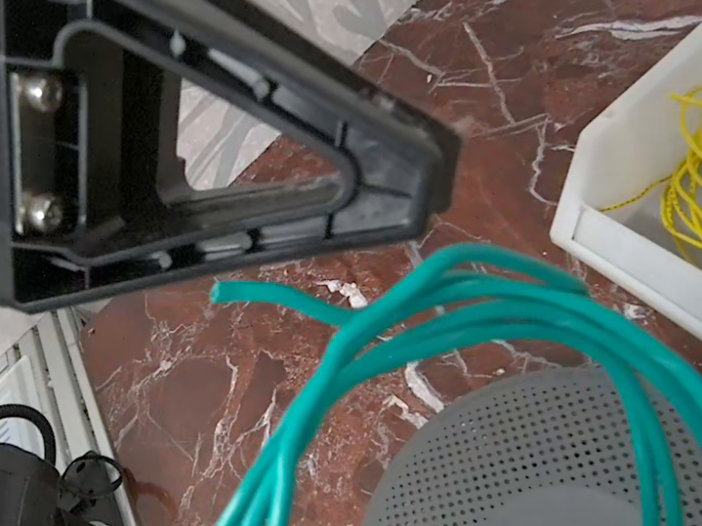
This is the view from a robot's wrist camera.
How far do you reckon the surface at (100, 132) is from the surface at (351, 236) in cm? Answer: approximately 5.0 centimeters
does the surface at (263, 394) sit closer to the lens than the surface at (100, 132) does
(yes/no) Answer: no
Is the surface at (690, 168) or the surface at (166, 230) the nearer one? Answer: the surface at (166, 230)
